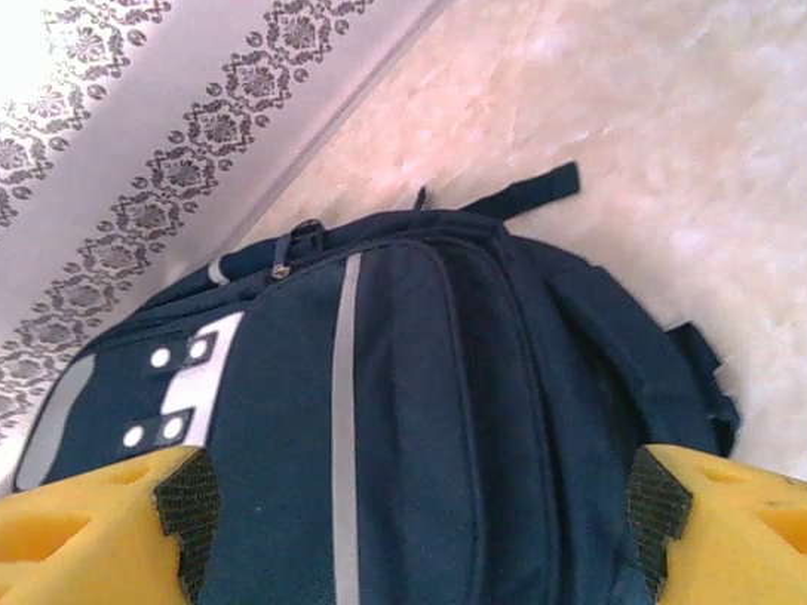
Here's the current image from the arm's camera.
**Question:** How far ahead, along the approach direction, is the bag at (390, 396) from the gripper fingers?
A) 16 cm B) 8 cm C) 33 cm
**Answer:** A)

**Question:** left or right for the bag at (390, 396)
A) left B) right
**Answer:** A)

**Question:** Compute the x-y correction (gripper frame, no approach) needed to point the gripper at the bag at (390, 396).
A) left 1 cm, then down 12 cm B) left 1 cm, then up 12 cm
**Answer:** A)

